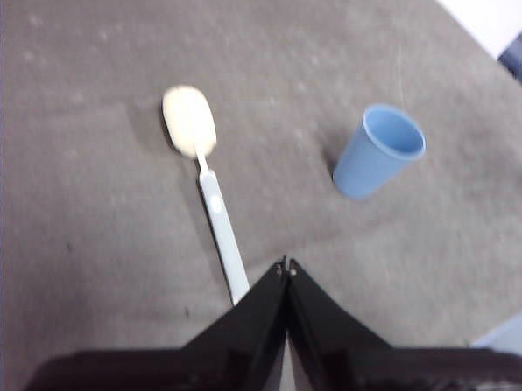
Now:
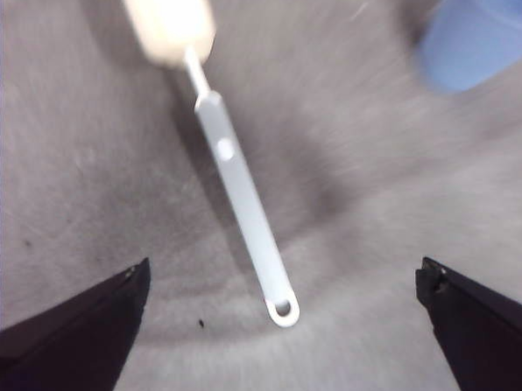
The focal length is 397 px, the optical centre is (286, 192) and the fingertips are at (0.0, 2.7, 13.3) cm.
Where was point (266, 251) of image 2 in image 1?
[236, 266]
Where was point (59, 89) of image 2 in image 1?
[107, 157]
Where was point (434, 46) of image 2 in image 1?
[342, 169]
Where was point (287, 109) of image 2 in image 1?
[253, 192]
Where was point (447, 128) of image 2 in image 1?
[349, 216]
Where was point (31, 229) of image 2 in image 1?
[73, 238]
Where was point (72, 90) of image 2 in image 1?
[115, 159]
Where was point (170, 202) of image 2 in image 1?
[173, 234]
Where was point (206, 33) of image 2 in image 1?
[212, 139]
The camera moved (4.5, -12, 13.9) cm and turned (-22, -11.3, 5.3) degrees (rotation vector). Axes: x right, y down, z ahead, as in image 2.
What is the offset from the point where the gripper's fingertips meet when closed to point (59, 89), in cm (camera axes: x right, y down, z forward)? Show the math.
Same point in image 1: (107, 157)
Lens distortion: small
With the camera's turn undone = (107, 157) rotated by (22, 11.3, -5.3) degrees = (172, 13)
Parallax in x = 172 - 59 = 113 px
Pixels from centre = 172 - 286 = -114 px
Depth = (focal length * move right - pixels from centre * move ahead) / parallax = (397 * 4.5 - (-114) * 13.9) / 113 = (1786.5 - (-1584.6)) / 113 = 3371.1 / 113 = 29.8 cm
Right of the camera ~ -16.8 cm
Down from the camera ~ -7.7 cm
From the fingertips = (right, down, depth) - fingertips = (-16.8, -7.7, 29.8) - (0.0, 2.7, 13.3) = (-16.8, -10.4, 16.5) cm
Between the fingers? no
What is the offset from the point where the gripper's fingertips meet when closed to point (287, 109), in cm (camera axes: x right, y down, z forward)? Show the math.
Same point in image 1: (253, 192)
Lens distortion: small
With the camera's turn undone = (253, 192) rotated by (22, 11.3, -5.3) degrees = (326, 31)
Parallax in y = 31 - 109 = -78 px
Pixels from centre = 31 - 192 = -161 px
Depth = (focal length * move down - pixels from centre * move ahead) / parallax = (397 * (-12) - (-161) * 13.9) / (-78) = (-4764 - (-2237.9)) / (-78) = -2526.1 / (-78) = 32.4 cm
Right of the camera = (x - centre x) * depth / focal length = (287 - 286) * 32.4 / 397 = 0.1 cm
Down from the camera = (y - centre y) * depth / focal length = (109 - 192) * 32.4 / 397 = -6.8 cm
From the fingertips = (right, down, depth) - fingertips = (0.1, -6.8, 32.4) - (0.0, 2.7, 13.3) = (0.1, -9.5, 19.1) cm
Between the fingers? no
